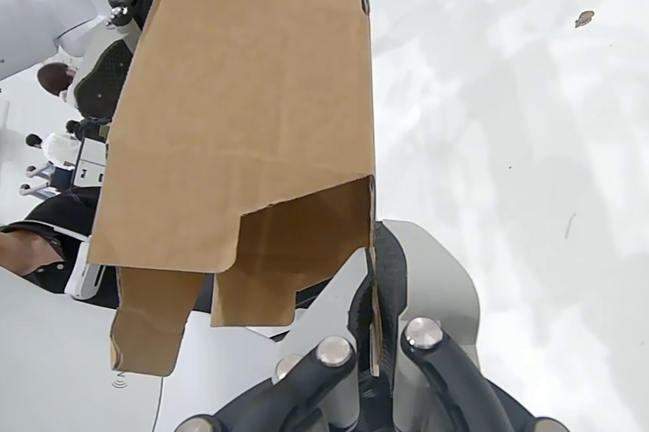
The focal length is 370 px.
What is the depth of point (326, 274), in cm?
17.2
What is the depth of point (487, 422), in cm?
6.6
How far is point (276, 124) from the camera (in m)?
0.118
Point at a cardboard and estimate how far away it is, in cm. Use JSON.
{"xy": [240, 169], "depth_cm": 11.2}
